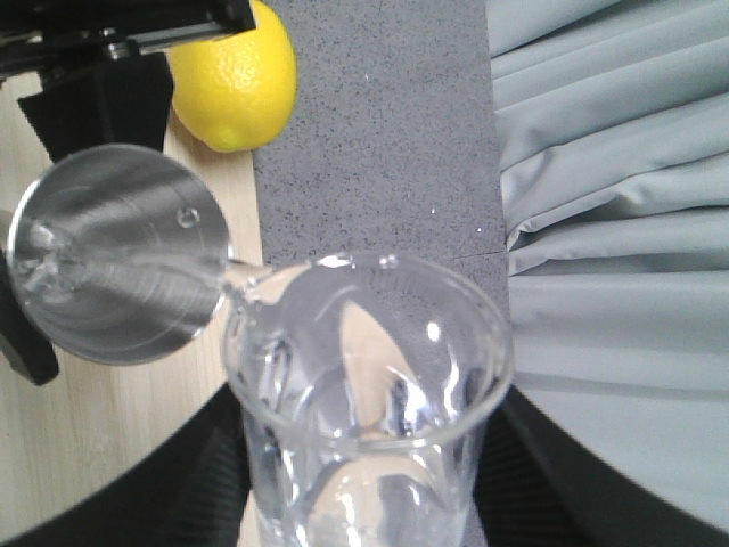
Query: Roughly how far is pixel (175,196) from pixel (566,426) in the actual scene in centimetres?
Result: 56.2 centimetres.
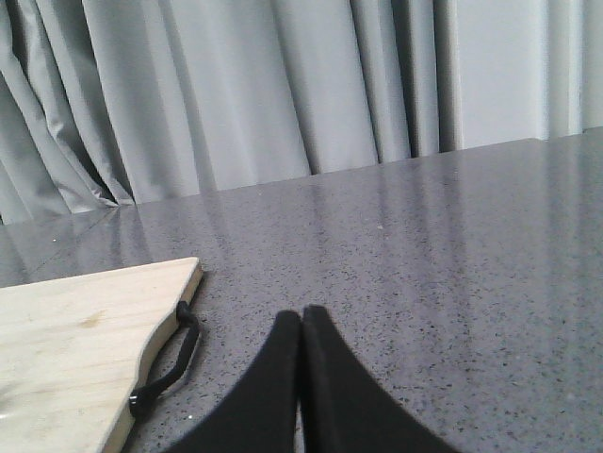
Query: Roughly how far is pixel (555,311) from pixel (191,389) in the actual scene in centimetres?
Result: 22.9 centimetres.
